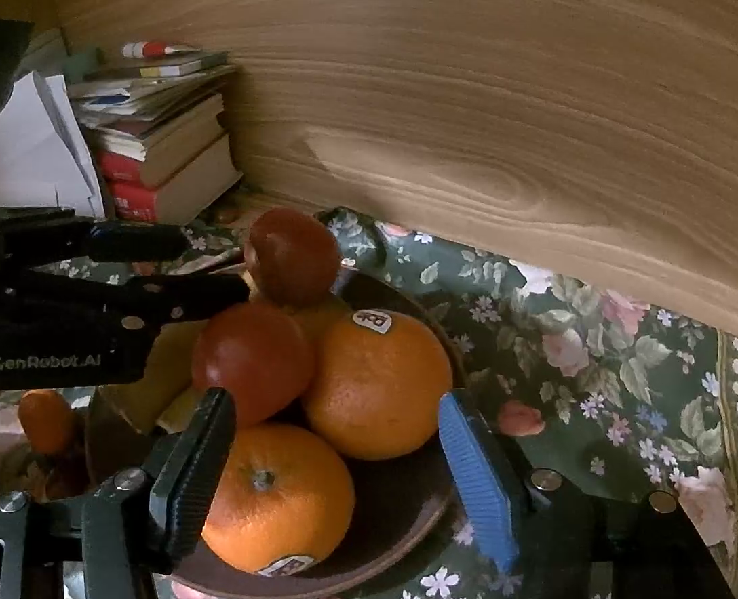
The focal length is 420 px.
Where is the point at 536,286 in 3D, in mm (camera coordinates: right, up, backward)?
(115, 8, -271)

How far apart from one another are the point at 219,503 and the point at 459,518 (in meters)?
0.105

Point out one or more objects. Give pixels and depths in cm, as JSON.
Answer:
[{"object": "small orange fruit", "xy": [45, 420], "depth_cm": 16.5}, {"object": "cloth", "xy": [618, 389], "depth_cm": 22.9}, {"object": "brown plate", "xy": [408, 532], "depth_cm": 15.1}]

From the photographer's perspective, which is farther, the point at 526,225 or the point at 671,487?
the point at 526,225

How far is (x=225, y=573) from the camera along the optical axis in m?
0.137

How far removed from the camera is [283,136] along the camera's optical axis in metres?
0.327

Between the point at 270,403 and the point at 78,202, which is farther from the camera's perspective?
the point at 78,202

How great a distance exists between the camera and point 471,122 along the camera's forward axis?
254 millimetres

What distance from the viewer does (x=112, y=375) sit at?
10.3 centimetres

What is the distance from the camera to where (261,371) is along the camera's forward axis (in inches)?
5.62

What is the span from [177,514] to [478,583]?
145 millimetres

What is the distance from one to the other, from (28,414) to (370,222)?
265 millimetres

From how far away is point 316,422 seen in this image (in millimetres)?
159

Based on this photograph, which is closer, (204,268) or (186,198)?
(204,268)

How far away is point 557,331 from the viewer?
0.852 feet

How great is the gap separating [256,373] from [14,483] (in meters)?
0.177

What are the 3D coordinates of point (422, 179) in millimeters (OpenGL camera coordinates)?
(40, 88, -299)

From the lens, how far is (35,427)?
0.530ft
